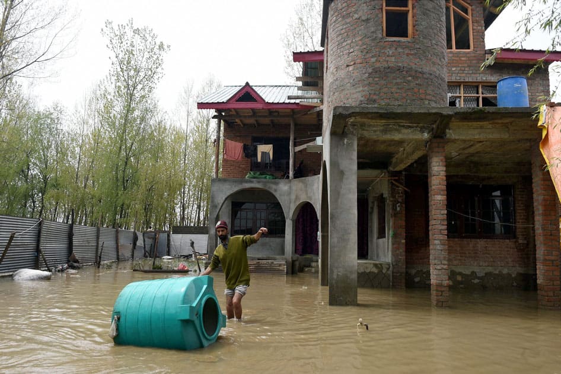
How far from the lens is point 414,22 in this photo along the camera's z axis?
8664 millimetres

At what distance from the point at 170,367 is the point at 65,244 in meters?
13.8

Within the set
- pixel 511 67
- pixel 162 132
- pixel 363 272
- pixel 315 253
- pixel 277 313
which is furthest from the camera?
pixel 162 132

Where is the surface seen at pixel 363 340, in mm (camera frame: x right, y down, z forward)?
(1060, 1965, 5219)

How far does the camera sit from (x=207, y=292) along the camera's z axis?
4852 mm

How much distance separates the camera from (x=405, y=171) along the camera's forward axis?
1203 centimetres

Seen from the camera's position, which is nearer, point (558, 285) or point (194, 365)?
point (194, 365)

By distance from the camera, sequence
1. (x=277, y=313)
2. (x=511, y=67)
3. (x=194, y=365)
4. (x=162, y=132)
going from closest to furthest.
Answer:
(x=194, y=365)
(x=277, y=313)
(x=511, y=67)
(x=162, y=132)

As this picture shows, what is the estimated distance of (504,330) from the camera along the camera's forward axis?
19.6ft

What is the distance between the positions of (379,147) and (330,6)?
3529 mm

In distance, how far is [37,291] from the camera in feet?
31.0

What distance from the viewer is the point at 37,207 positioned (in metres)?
23.6

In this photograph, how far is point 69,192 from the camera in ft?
73.6

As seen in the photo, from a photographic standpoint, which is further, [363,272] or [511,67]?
[511,67]

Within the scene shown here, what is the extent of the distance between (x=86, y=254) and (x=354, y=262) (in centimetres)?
1367

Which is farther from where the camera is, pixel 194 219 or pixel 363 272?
pixel 194 219

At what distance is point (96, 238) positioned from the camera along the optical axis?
18328mm

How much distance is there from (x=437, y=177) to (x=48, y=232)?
42.6 feet

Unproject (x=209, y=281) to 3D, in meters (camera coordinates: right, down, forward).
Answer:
(-0.87, 1.14, 4.94)

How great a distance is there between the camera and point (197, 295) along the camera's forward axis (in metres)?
4.68

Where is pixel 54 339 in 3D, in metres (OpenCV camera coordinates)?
(-2.77, 1.88, 5.00)

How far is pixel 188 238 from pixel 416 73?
67.2 ft

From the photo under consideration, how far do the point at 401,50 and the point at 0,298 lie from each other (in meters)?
9.64
